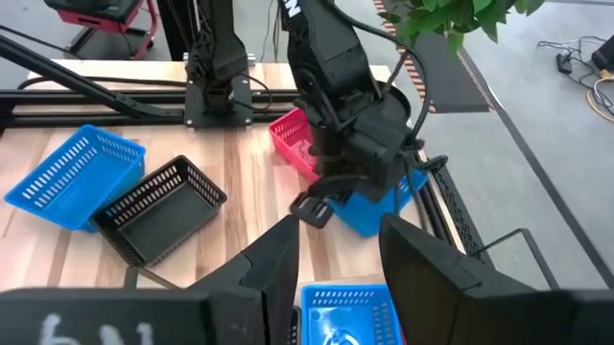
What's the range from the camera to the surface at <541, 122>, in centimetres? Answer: The camera is 204.8 cm from the surface at <541, 122>.
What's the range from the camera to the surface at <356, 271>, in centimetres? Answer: The camera is 49.2 cm from the surface at <356, 271>.
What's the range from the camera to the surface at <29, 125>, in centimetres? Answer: The camera is 53.4 cm from the surface at <29, 125>.
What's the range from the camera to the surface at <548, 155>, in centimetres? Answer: The camera is 188.4 cm from the surface at <548, 155>.
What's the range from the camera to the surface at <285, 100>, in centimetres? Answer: The camera is 65.3 cm from the surface at <285, 100>.
